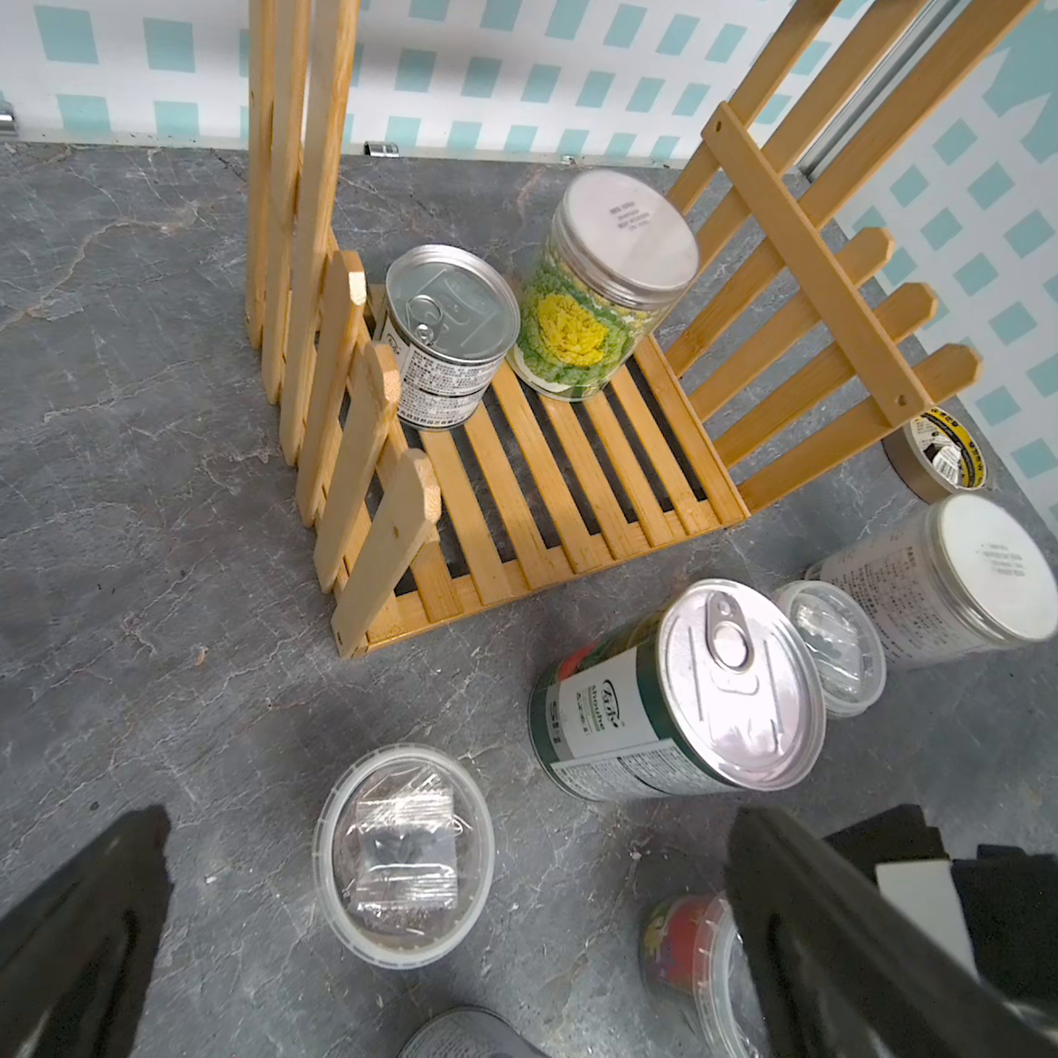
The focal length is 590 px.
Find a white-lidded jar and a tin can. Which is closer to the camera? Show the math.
White-lidded jar: at (954, 582), depth ~ 32.4 cm
Tin can: at (683, 707), depth ~ 21.6 cm
Comparison: 21.6 < 32.4
Answer: tin can
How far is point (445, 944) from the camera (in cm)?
21.0
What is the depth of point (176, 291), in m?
0.363
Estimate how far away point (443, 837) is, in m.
0.228
